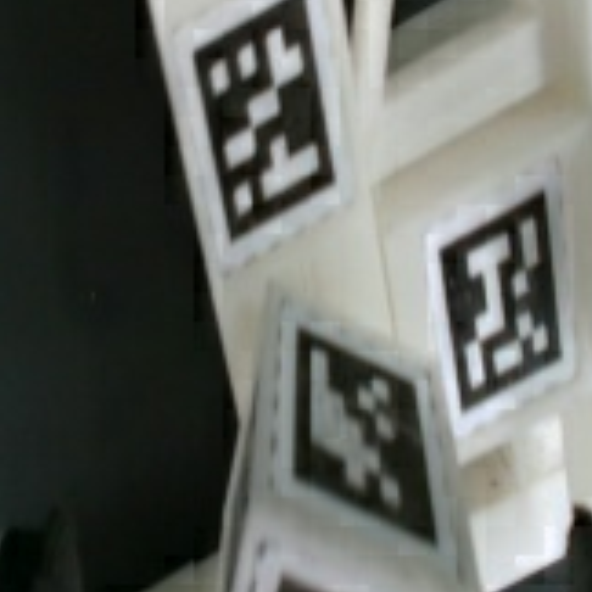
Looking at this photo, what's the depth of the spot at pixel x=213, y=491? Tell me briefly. Looks like 22.1 cm.
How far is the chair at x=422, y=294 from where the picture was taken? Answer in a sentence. It's about 10.7 cm away.
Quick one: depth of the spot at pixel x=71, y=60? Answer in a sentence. I'd say 18.1 cm.
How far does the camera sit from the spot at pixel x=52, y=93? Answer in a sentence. The spot at pixel x=52, y=93 sits about 18.2 cm away.
